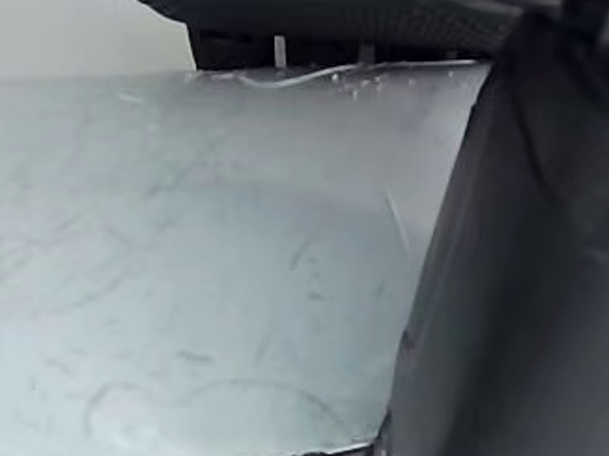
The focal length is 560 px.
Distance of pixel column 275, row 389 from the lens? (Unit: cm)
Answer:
Approximately 8.6 cm
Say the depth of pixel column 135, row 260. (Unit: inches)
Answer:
Approximately 3.6 in
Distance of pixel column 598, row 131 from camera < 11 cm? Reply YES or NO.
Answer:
YES
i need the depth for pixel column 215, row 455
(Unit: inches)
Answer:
Approximately 3.5 in
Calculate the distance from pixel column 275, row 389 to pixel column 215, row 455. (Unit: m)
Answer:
Approximately 0.013 m
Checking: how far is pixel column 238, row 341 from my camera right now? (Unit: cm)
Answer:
Approximately 8.7 cm
